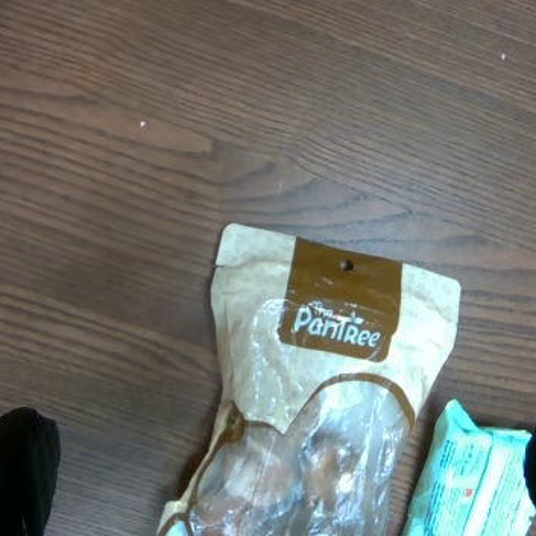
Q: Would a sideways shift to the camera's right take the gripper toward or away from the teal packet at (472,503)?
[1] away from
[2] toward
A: 2
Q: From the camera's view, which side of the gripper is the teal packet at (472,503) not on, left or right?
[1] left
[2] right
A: 1
